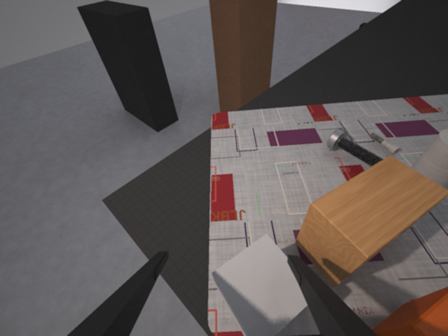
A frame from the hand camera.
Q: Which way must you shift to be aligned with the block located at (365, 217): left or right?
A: Right.
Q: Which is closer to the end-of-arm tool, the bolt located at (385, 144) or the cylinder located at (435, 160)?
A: The cylinder.
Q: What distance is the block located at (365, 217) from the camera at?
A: 0.157 m.
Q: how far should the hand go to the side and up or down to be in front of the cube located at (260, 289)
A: Right 0.023 m, down 0.022 m.
